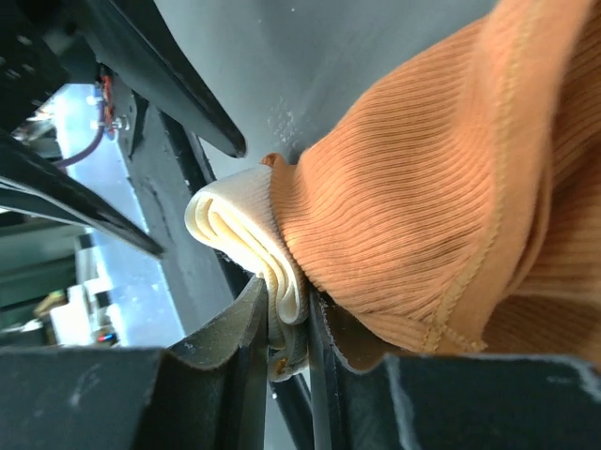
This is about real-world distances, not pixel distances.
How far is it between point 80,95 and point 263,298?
49.8 centimetres

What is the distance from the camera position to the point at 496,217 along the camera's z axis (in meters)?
0.066

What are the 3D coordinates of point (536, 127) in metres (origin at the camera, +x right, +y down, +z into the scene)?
(0.039, -0.017, 0.061)

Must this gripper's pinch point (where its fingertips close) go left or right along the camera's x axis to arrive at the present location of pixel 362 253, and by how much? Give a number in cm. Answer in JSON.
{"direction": "right", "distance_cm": 1.8}

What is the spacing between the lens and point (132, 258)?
43.3cm

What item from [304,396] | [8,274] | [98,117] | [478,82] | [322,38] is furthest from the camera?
[8,274]

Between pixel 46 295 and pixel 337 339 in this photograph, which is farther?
pixel 46 295

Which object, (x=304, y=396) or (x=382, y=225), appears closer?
(x=382, y=225)

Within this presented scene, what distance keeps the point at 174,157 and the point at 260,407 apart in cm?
21.8

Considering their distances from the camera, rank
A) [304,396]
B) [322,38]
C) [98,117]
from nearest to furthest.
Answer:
[322,38] → [304,396] → [98,117]

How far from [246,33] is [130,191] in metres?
0.266

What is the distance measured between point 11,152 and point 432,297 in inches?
4.48

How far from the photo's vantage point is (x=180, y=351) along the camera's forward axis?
6.9 cm

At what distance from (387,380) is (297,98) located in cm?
12.6

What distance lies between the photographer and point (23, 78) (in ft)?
0.443

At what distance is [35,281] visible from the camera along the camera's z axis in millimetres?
3705

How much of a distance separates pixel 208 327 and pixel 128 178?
318 mm

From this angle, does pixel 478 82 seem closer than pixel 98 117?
Yes

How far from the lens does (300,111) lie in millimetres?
143

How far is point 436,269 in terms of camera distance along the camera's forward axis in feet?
0.246

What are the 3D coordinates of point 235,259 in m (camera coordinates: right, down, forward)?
(-0.023, 0.011, 0.130)

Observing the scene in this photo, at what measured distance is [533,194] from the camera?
0.064 meters

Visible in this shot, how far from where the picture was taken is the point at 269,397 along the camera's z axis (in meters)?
0.220

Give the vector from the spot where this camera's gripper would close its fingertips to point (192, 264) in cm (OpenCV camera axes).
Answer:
(-7.6, 0.7, 12.4)

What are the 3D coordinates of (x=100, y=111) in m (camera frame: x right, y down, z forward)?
(-0.203, -0.120, 0.372)

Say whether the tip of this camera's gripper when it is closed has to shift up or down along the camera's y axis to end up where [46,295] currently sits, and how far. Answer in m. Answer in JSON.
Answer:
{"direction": "down", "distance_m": 0.689}

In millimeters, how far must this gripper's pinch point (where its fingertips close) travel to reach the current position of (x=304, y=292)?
39
